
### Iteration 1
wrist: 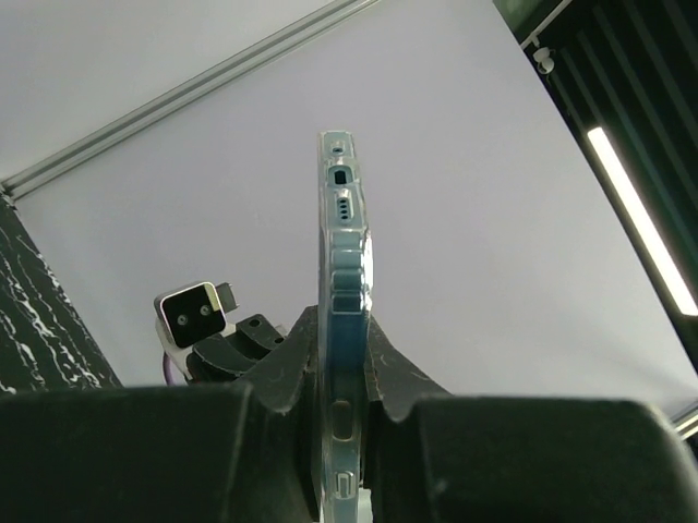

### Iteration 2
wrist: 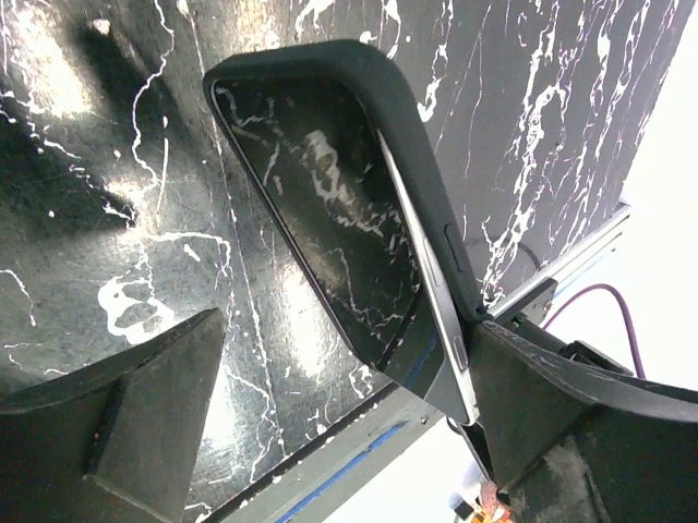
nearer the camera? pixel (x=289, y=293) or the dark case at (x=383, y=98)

The dark case at (x=383, y=98).

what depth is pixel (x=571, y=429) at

Approximately 7.8 centimetres.

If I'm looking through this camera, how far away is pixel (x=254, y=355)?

Approximately 24.2 centimetres.

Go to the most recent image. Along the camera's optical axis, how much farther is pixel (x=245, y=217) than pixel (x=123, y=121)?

Approximately 5.0 centimetres.

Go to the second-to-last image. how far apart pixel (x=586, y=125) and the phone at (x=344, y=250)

Approximately 261.4 centimetres.

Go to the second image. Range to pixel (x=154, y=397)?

Approximately 9.3 centimetres.

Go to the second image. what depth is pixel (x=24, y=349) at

Approximately 15.9 centimetres.

